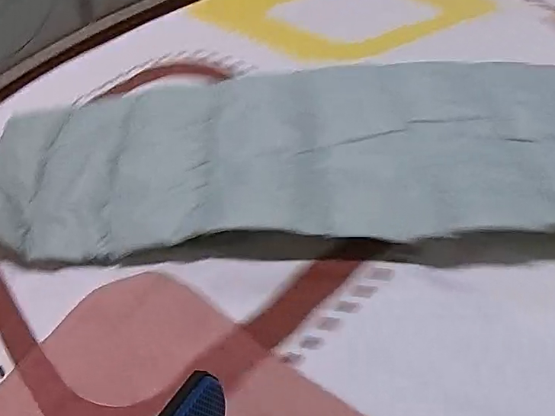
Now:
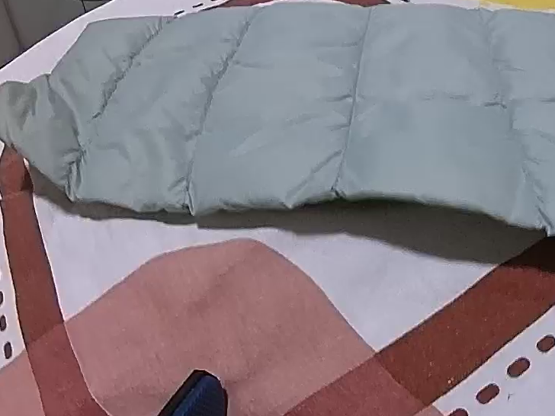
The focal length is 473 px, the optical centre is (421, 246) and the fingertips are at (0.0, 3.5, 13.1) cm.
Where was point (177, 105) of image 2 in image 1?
[92, 185]
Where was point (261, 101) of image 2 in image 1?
[148, 174]
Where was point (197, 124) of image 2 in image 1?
[107, 196]
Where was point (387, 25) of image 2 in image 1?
[231, 100]
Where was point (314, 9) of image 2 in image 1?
[177, 94]
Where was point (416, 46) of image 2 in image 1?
[251, 116]
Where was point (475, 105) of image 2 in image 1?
[293, 154]
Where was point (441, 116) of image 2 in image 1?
[270, 166]
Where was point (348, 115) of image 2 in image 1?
[206, 176]
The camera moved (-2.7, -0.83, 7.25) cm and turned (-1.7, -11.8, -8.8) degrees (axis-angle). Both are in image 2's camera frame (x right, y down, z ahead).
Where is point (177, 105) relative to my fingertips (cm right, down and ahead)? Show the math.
In image 1: (92, 185)
Lens distortion: too large to triangulate
Depth by eye ≈ 14.9 cm
Right of the camera ≈ -8.8 cm
Down from the camera ≈ -5.1 cm
Offset = (right, down, depth) - fingertips = (-8.8, -5.1, 14.9) - (0.0, 3.5, 13.1) = (-8.8, -8.6, 1.8) cm
Between the fingers? no
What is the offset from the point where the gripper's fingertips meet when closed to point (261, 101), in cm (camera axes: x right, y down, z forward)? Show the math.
In image 1: (148, 174)
Lens distortion: too large to triangulate
Depth by eye ≈ 15.1 cm
Right of the camera ≈ -5.5 cm
Down from the camera ≈ -5.0 cm
Offset = (right, down, depth) - fingertips = (-5.5, -5.0, 15.1) - (0.0, 3.5, 13.1) = (-5.5, -8.5, 2.0) cm
Between the fingers? no
